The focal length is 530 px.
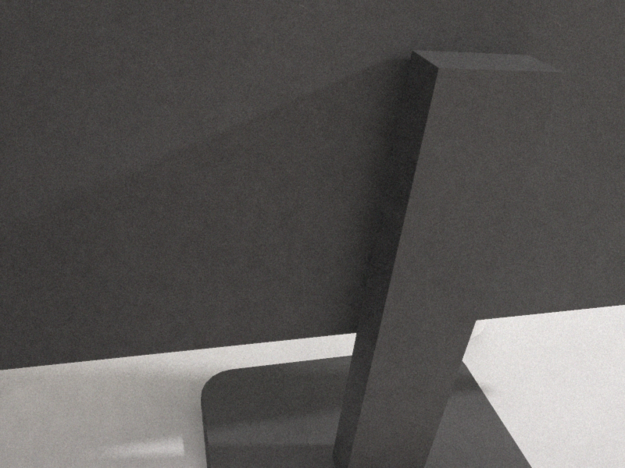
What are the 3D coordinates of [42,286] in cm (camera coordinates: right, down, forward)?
(-12.0, 2.3, 23.6)

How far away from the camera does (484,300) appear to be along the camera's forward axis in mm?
314

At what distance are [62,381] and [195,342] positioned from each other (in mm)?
189

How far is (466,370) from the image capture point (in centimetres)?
44.2

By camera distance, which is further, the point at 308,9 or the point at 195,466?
the point at 195,466

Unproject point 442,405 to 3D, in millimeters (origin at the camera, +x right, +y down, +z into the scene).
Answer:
(77, 102, 316)

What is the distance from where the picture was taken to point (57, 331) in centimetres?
25.1

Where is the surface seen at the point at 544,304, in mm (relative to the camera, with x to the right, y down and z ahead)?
(144, 44, 330)

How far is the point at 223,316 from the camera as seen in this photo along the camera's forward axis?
271mm

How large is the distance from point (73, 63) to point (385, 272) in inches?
6.23

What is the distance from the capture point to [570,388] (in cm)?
45.1

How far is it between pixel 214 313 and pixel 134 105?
0.369ft

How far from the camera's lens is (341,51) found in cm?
21.1

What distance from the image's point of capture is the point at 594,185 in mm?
285

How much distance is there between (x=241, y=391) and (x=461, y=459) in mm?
164

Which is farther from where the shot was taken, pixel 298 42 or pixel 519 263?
pixel 519 263

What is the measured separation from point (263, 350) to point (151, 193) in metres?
0.256

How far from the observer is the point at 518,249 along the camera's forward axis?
29.7cm

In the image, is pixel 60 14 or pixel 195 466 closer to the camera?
pixel 60 14

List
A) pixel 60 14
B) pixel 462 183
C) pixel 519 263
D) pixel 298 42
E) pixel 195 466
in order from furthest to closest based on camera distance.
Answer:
pixel 195 466 → pixel 519 263 → pixel 462 183 → pixel 298 42 → pixel 60 14

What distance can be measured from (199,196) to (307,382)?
0.756 ft

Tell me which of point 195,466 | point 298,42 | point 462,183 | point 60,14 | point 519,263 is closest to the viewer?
point 60,14

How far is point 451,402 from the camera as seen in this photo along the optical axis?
16.19 inches
